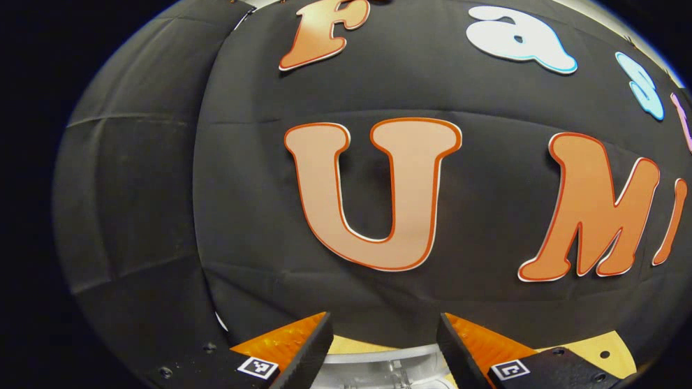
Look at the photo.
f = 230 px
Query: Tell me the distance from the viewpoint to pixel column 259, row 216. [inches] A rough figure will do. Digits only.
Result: 20
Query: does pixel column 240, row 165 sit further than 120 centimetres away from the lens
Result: No
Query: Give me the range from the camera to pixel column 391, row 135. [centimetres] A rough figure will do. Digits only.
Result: 33
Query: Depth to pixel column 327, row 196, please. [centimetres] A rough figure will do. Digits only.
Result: 46
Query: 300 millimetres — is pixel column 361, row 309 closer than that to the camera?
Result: No
